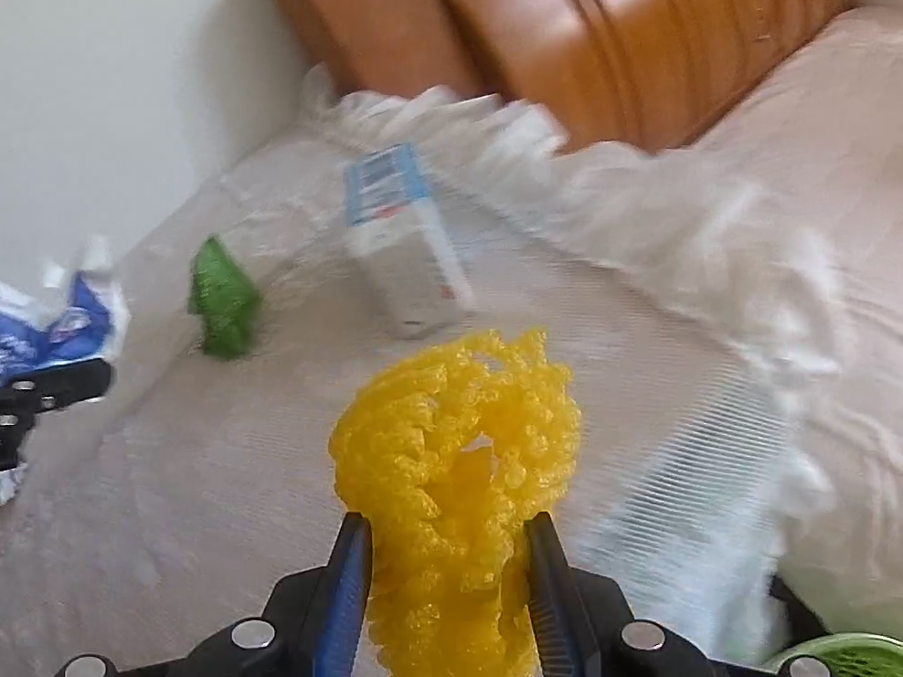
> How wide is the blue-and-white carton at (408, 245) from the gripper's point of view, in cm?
About 4.7 centimeters.
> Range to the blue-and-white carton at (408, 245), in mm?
About 265 millimeters.
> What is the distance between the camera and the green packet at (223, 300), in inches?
About 13.9 inches.
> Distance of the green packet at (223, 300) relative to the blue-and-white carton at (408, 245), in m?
About 0.157 meters.
